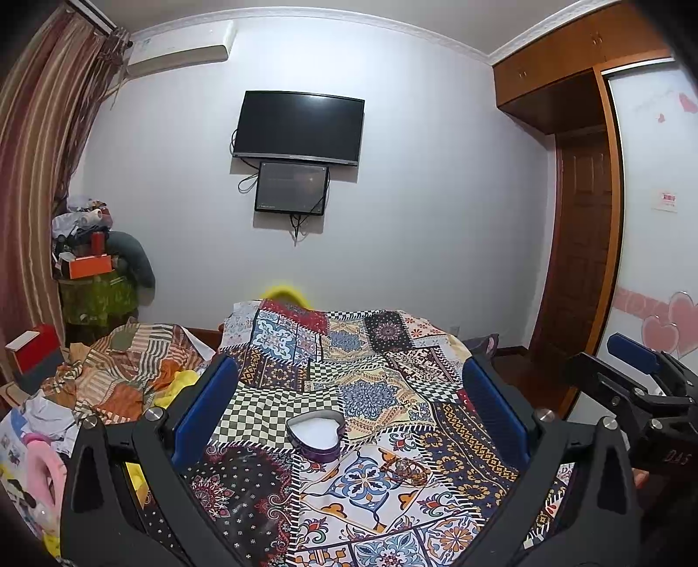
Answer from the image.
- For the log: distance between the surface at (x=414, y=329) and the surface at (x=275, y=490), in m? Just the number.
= 0.75
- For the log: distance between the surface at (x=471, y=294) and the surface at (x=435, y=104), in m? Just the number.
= 1.38
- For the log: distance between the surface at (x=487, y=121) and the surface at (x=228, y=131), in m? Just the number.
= 1.79
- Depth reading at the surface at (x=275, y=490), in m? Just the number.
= 0.27
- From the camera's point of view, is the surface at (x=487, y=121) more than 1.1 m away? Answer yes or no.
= yes
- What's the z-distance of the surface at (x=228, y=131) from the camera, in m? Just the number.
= 1.31
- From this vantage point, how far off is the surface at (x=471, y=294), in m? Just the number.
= 1.81
